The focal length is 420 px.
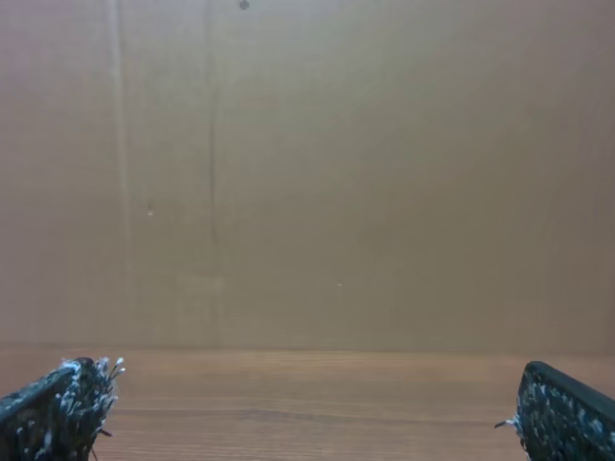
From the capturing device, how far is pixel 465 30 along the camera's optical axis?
563mm

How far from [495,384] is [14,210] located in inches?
29.72

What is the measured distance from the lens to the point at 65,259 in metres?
0.659

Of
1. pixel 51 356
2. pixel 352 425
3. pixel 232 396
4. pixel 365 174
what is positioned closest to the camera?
pixel 352 425

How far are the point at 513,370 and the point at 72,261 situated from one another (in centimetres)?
68.8

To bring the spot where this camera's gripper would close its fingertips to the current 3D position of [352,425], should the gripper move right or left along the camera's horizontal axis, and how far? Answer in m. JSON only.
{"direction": "right", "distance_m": 0.051}

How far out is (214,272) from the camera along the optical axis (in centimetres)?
65.0

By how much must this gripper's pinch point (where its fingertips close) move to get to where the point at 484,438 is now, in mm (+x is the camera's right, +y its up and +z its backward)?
(196, -198, -361)

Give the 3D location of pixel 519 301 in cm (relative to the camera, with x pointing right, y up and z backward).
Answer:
(32.9, -11.0, -63.3)

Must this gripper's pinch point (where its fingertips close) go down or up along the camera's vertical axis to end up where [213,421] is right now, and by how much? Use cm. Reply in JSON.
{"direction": "down", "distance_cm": 19.4}

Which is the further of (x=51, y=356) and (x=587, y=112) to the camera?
(x=51, y=356)

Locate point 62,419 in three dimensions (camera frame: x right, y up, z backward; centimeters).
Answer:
(-4.5, -3.4, -7.6)

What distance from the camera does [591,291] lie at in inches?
24.58

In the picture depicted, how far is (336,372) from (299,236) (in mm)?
206

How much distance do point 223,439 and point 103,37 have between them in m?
0.562

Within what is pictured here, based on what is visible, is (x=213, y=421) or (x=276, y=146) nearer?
(x=213, y=421)

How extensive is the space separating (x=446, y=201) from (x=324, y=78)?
0.825ft

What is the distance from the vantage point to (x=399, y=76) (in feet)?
1.904

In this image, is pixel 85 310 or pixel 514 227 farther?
pixel 85 310

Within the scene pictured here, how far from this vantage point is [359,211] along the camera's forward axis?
24.40 inches

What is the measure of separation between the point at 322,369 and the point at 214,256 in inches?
9.24

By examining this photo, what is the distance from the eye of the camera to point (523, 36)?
0.559 m

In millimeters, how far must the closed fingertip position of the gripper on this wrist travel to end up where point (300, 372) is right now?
535

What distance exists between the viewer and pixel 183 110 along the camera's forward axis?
60.8 cm

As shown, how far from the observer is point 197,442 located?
463mm

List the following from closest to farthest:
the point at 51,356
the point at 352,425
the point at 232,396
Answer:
the point at 352,425, the point at 232,396, the point at 51,356

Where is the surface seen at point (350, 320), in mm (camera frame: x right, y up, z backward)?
(68, -142, -653)
